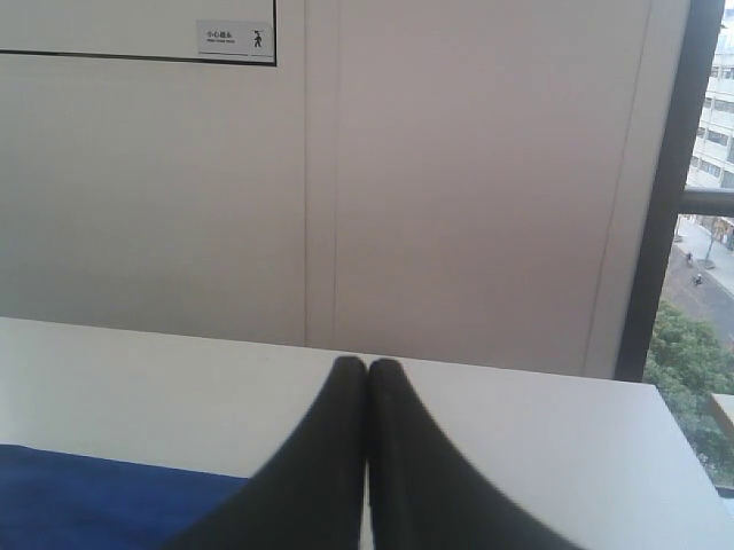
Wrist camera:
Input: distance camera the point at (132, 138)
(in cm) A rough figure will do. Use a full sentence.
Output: The point at (132, 138) appears at a camera distance of 98 cm.
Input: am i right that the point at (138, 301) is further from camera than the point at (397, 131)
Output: Yep
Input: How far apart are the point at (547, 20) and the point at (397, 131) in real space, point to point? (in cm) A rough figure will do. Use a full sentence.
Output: The segment joining the point at (547, 20) and the point at (397, 131) has a length of 27 cm.
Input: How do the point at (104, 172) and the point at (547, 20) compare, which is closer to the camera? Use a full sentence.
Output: Of the point at (104, 172) and the point at (547, 20), the lower depth value goes to the point at (547, 20).
